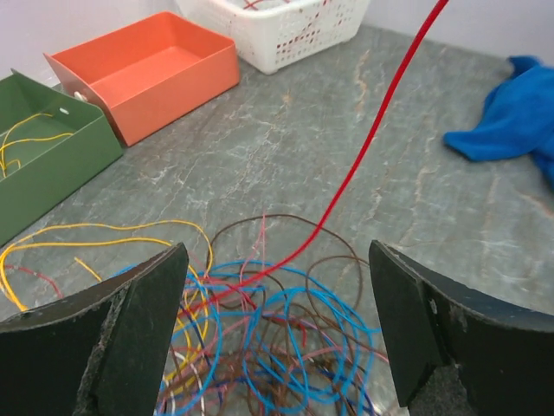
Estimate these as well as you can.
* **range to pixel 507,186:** 35 centimetres
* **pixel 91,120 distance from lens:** 40 centimetres
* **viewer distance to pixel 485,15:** 53 centimetres
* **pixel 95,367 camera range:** 8 centimetres
